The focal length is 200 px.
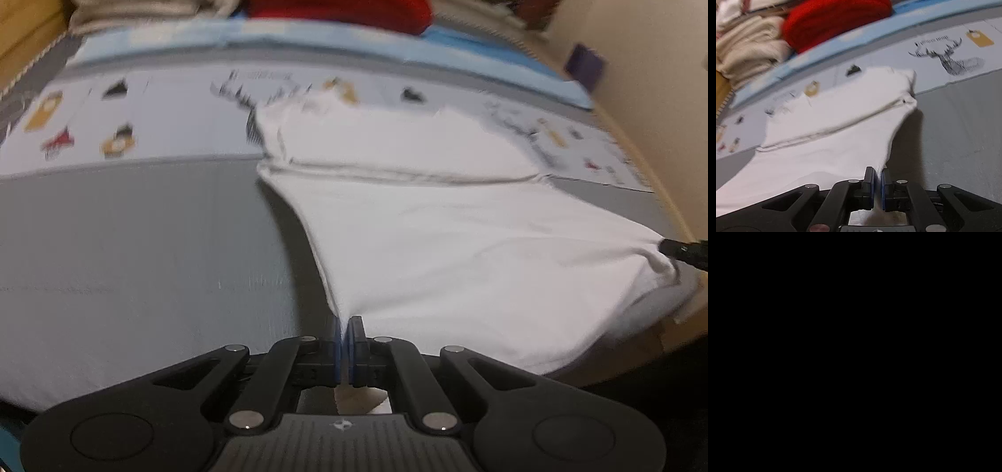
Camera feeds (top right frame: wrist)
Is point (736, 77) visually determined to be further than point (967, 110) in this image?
Yes

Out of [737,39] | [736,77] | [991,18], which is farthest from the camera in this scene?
[736,77]

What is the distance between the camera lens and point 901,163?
353 millimetres

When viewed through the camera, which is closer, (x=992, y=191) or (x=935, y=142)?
(x=992, y=191)

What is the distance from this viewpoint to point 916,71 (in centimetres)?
52.8

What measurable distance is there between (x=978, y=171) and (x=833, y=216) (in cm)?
29.8

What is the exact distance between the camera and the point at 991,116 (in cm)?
32.8

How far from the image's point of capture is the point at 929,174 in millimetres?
312

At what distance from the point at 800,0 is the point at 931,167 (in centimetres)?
105.3

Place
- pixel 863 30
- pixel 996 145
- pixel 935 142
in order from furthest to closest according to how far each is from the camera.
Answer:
pixel 863 30
pixel 935 142
pixel 996 145

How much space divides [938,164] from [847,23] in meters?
0.848

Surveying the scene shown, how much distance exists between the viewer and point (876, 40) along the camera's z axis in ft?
2.560

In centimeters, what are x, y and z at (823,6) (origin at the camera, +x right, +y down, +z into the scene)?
(-17.9, -52.8, 84.2)

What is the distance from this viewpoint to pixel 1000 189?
23.4 centimetres

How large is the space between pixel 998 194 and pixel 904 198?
250 mm

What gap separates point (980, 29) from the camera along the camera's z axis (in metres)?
0.552

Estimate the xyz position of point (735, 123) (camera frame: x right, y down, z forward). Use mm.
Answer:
(-630, 28, 861)

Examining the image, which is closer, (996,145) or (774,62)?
(996,145)

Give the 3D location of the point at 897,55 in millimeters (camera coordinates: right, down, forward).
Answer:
(125, -201, 628)

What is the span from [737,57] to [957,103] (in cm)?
120.1

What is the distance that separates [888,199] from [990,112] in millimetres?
354

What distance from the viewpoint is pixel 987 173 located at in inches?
10.34

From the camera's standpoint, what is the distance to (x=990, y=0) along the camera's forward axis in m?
0.637
